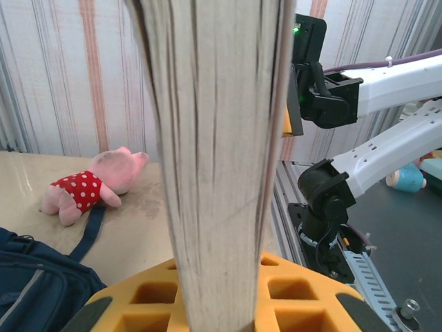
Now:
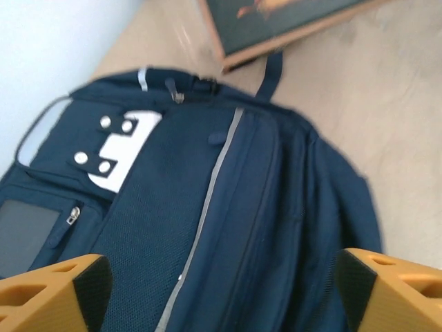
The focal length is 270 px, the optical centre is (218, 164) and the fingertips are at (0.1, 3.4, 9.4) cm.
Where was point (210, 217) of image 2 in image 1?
out of view
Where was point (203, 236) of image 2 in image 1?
out of view
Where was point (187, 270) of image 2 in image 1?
out of view
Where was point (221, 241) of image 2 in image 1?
out of view
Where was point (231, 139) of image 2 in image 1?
[20, 300]
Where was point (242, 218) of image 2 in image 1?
out of view
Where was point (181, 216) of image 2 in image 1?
out of view
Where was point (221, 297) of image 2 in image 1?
out of view
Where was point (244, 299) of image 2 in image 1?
out of view
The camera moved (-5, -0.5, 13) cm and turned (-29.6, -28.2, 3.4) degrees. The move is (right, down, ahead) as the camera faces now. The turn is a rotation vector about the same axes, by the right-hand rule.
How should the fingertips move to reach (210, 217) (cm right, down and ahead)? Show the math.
Same point in image 1: out of view, so can't triangulate
Depth by eye ~ 22.2 cm
Right of the camera = (x - centre x) * depth / focal length = (210 - 218) * 22.2 / 270 = -0.7 cm
Down from the camera = (y - centre y) * depth / focal length = (217 - 164) * 22.2 / 270 = 4.4 cm
Offset = (right, down, depth) - fingertips = (-0.7, 4.4, 22.2) - (0.1, 3.4, 9.4) = (-0.8, 1.0, 12.8) cm
Is that point where the fingertips would close? no
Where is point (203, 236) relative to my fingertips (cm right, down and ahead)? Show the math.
Same point in image 1: out of view, so can't triangulate
Depth by eye ~ 21.6 cm
Right of the camera = (x - centre x) * depth / focal length = (203 - 218) * 21.6 / 270 = -1.2 cm
Down from the camera = (y - centre y) * depth / focal length = (236 - 164) * 21.6 / 270 = 5.8 cm
Offset = (right, down, depth) - fingertips = (-1.2, 5.8, 21.6) - (0.1, 3.4, 9.4) = (-1.3, 2.4, 12.2) cm
Is that point where the fingertips would close? no
